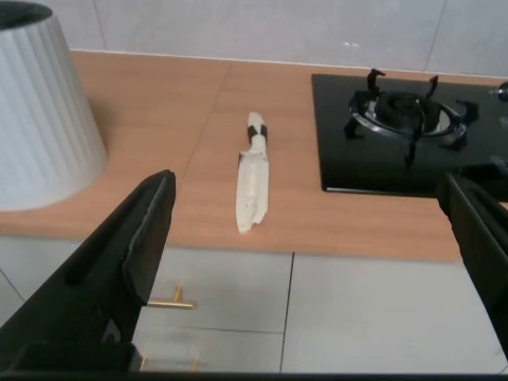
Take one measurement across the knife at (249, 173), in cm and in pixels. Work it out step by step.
Actual span ≈ 4.0 cm
Edges: (238, 173), (268, 173)
Span in pixels = 268 − 238 = 30 px
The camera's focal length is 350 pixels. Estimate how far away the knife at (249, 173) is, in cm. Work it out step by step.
Depth = focal length × actual span / span in pixels = 350 × 4.0 / 30 = 46.7 cm
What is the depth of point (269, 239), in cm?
39.3
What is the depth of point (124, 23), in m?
0.816
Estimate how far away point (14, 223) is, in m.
0.389
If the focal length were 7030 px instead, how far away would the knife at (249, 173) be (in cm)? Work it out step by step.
Depth = focal length × actual span / span in pixels = 7030 × 4.0 / 30 = 937.3 cm
